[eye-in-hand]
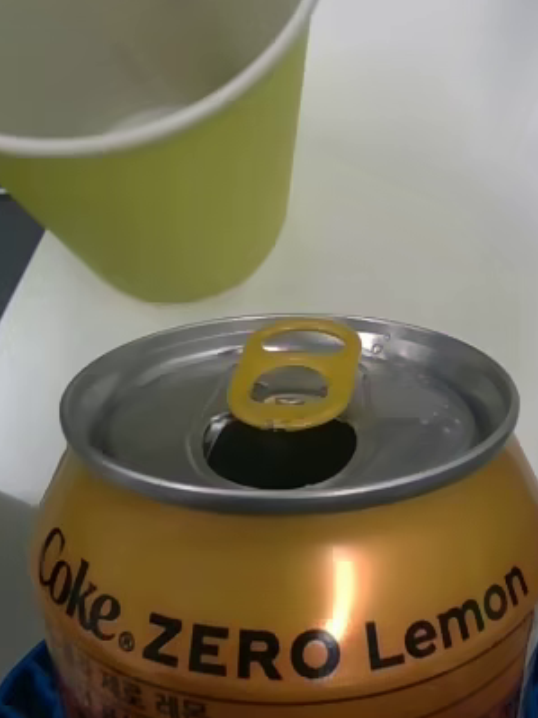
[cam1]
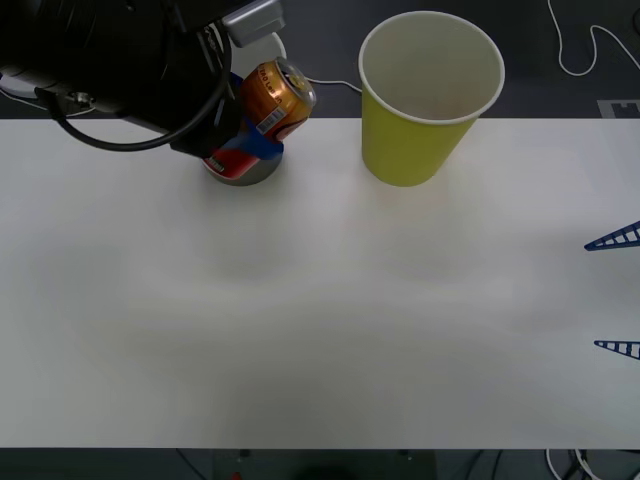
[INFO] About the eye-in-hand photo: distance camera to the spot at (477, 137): 21 inches
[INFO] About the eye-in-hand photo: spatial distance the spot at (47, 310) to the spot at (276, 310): 6 inches
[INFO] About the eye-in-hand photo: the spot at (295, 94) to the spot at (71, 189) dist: 5 inches
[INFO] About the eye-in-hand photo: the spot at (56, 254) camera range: 21 inches
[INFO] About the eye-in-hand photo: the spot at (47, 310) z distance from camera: 20 inches
